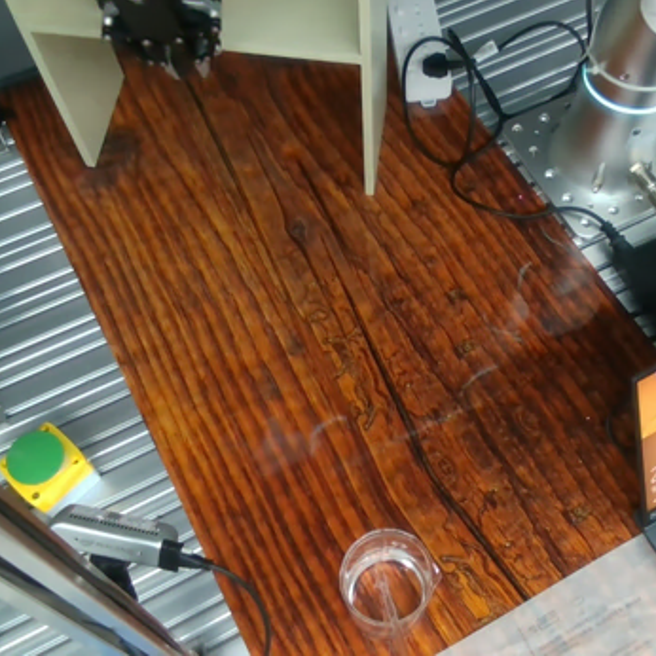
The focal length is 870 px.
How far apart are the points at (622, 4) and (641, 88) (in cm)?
11.1
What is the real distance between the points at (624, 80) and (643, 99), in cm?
3.9
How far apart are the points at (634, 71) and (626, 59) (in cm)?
1.8
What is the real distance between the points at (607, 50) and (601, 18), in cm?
3.8
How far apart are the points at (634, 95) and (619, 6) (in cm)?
11.7
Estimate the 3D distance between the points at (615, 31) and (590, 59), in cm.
7.5
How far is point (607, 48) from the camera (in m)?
1.027
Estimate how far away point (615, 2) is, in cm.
98.8
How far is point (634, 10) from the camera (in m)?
0.960
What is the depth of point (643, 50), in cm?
99.3
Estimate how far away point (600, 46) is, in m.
1.039
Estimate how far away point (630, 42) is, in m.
0.994
